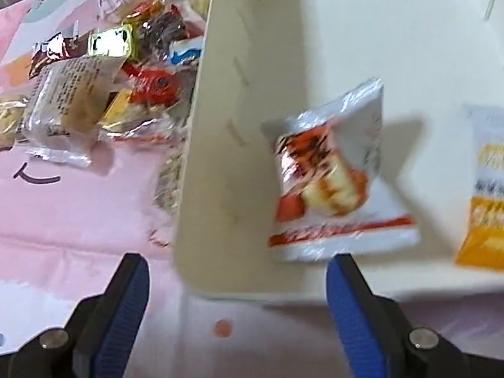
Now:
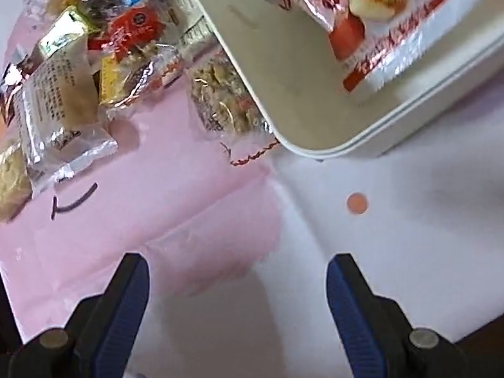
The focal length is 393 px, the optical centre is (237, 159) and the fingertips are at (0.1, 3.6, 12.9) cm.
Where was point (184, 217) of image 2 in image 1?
[100, 249]
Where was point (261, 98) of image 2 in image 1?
[181, 219]
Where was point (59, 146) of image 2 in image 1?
[49, 133]
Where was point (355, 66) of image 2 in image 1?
[284, 232]
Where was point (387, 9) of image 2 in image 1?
[331, 208]
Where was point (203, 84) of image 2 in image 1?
[170, 168]
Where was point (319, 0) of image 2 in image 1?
[292, 164]
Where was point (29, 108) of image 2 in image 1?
[47, 87]
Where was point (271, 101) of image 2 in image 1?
[190, 221]
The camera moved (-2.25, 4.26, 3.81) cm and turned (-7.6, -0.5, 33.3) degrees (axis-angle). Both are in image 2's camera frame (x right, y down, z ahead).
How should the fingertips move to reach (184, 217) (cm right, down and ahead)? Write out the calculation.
In image 1: (100, 249)
Lens distortion: too large to triangulate
Depth by eye ≈ 27.2 cm
Right of the camera = (x − centre x) × depth / focal length = (184 − 237) × 27.2 / 393 = -3.7 cm
Down from the camera = (y − centre y) × depth / focal length = (217 − 159) × 27.2 / 393 = 4.0 cm
From the fingertips = (right, down, depth) − fingertips = (-3.7, 4.0, 27.2) − (0.1, 3.6, 12.9) = (-3.8, 0.4, 14.3) cm
Between the fingers? no
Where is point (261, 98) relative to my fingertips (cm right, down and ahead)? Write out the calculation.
In image 1: (181, 219)
Lens distortion: small
Corrected for the turn = (181, 219) rotated by (7.6, 0.5, -33.3) degrees = (212, 189)
Disparity in y = 189 − 98 = 91 px
Pixels from centre = 189 − 159 = 30 px
Depth = (focal length × move down − pixels from centre × move ahead) / disparity = (393 × 4.26 − 30 × 3.81) / 91 = (1674.18 − 114.3) / 91 = 1559.88 / 91 = 17.1 cm
Right of the camera = (x − centre x) × depth / focal length = (261 − 237) × 17.1 / 393 = 1.0 cm
Down from the camera = (y − centre y) × depth / focal length = (98 − 159) × 17.1 / 393 = -2.7 cm
From the fingertips = (right, down, depth) − fingertips = (1.0, -2.7, 17.1) − (0.1, 3.6, 12.9) = (0.9, -6.3, 4.2) cm
Between the fingers? no
